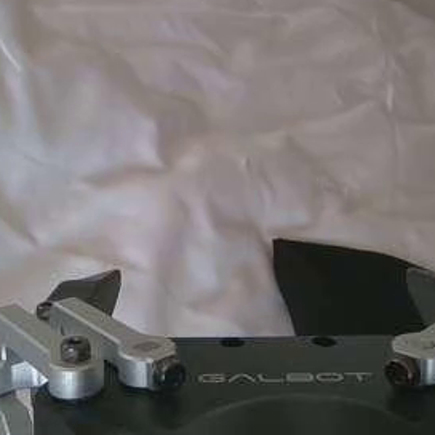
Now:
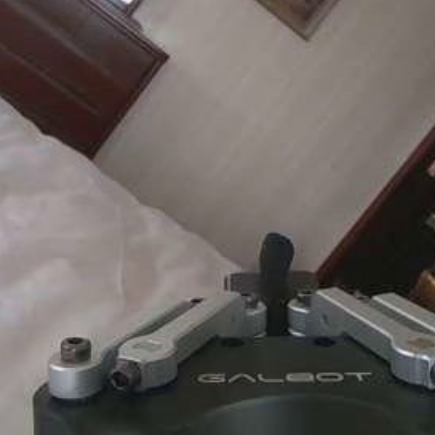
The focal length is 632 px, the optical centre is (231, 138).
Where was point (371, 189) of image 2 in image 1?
out of view
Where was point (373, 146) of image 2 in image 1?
out of view
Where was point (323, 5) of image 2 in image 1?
out of view
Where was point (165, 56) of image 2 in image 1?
out of view
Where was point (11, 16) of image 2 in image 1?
out of view
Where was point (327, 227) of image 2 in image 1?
out of view
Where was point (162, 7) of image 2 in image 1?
out of view
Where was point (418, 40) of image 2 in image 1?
out of view
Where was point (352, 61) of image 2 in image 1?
out of view
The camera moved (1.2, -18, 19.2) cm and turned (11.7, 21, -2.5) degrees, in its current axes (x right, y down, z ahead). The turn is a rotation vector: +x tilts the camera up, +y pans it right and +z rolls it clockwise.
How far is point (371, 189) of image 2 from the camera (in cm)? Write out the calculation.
Match in image 1: out of view, so can't triangulate
Depth by eye ≈ 382.1 cm
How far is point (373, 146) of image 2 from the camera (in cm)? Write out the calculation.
Match in image 1: out of view, so can't triangulate
Depth by eye ≈ 376.0 cm
